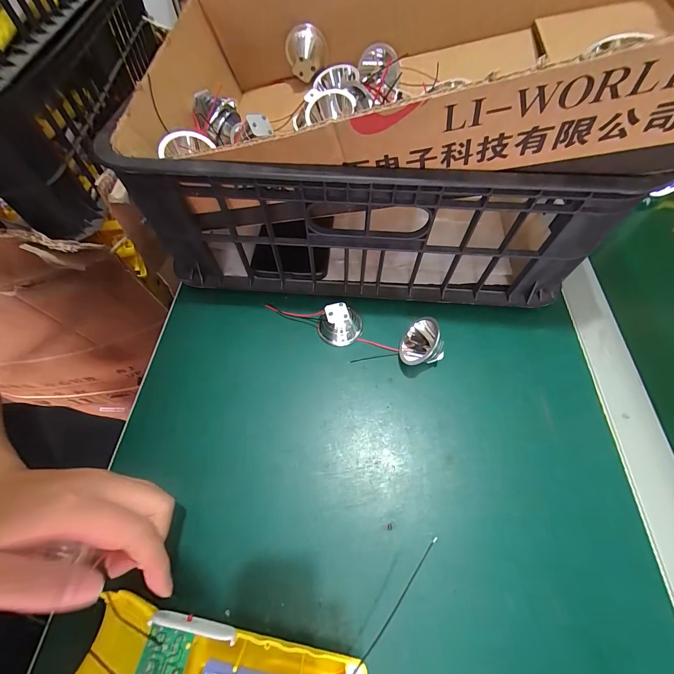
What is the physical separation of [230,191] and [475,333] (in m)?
0.249

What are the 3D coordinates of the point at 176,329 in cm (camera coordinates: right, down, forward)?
(-15.4, -0.7, 30.3)

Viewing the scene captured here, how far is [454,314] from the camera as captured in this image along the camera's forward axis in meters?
0.311

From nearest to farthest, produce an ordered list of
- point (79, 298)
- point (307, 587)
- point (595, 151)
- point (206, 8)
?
point (595, 151)
point (307, 587)
point (206, 8)
point (79, 298)

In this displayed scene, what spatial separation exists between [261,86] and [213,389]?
0.338 m

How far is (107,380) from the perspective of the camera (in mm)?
624

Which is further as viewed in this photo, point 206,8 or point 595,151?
point 206,8

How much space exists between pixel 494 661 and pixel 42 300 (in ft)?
1.874

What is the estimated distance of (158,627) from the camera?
18.2cm

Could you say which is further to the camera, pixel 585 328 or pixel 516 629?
pixel 585 328

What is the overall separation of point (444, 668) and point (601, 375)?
10.10 inches

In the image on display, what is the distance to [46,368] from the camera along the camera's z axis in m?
0.529

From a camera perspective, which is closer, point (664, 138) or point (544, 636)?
point (664, 138)

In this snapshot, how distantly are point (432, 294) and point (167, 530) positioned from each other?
28.5 cm

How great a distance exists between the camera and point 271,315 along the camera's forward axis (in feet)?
1.038

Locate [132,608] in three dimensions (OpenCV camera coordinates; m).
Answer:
(-0.120, 0.159, 0.185)

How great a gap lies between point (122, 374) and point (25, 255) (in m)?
0.332

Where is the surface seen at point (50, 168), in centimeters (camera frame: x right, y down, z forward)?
(-28.5, -16.8, 31.4)

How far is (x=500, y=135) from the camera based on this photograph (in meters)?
0.185

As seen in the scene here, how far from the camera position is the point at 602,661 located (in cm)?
19.7

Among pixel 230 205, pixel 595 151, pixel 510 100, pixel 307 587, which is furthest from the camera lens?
pixel 230 205

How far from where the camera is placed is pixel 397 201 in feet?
0.750

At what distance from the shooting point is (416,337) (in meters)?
0.284
